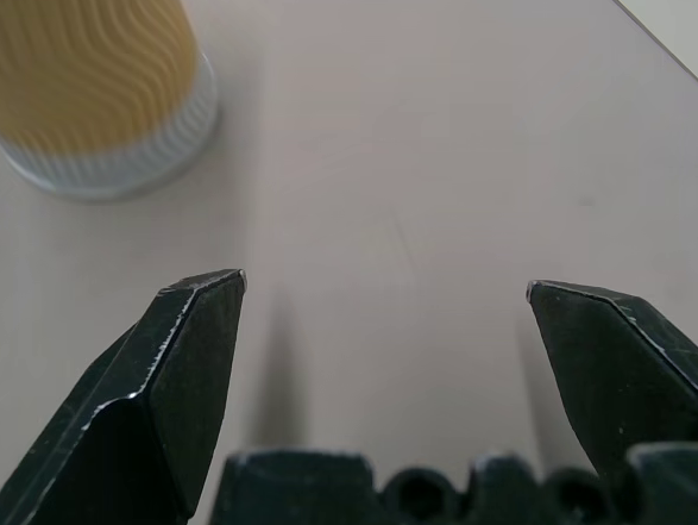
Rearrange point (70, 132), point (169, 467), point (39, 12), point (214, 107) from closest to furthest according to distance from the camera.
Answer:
point (169, 467) → point (39, 12) → point (70, 132) → point (214, 107)

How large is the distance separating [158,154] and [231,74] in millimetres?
53

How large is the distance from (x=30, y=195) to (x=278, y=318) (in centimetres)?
9.7

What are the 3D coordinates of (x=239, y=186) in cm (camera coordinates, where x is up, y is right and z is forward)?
(2.7, -3.9, 16.7)

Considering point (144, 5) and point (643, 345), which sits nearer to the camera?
point (643, 345)

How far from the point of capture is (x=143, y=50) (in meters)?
0.13

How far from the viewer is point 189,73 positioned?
0.15 m

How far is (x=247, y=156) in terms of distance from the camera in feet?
0.56

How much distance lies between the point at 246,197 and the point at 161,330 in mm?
104

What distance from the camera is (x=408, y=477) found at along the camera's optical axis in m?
0.06

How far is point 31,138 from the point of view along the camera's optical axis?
131mm

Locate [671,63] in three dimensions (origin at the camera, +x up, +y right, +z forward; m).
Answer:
(0.093, 0.151, 0.215)

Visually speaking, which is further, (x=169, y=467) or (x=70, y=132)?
(x=70, y=132)

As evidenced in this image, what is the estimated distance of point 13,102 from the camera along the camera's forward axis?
11.8 centimetres

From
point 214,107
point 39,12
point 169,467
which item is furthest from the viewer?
point 214,107

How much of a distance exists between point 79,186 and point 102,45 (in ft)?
0.18

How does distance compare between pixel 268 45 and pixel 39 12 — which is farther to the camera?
pixel 268 45

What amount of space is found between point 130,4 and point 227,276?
76mm

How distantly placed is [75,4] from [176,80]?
0.136 feet

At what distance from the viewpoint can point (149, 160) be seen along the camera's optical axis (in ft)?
0.50

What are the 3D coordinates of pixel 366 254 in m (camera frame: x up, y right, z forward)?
(0.003, 0.006, 0.159)

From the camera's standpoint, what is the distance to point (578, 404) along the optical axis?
0.273ft

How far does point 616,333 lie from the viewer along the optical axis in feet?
0.24
